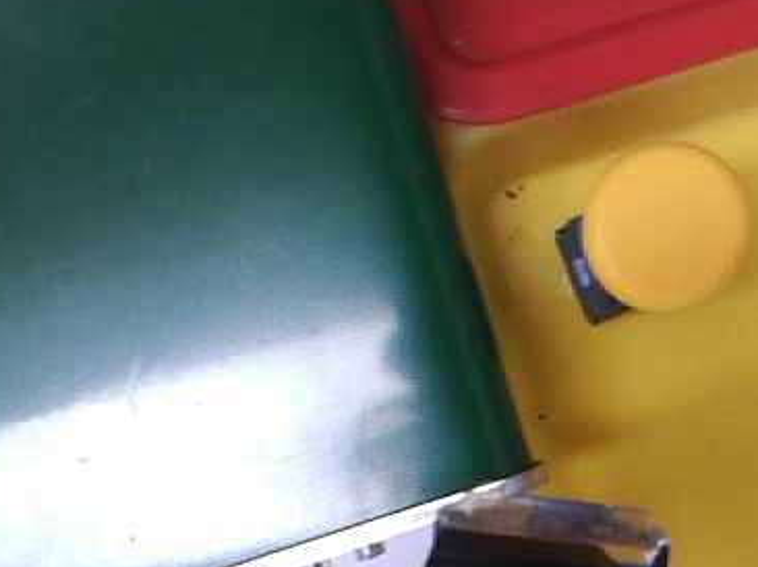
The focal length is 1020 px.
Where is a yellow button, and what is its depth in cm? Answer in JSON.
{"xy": [667, 212], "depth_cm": 23.1}
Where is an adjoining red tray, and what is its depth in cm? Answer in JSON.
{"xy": [520, 30], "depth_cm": 30.0}
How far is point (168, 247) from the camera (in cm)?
23.8
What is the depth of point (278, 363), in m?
0.24
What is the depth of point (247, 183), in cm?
23.8
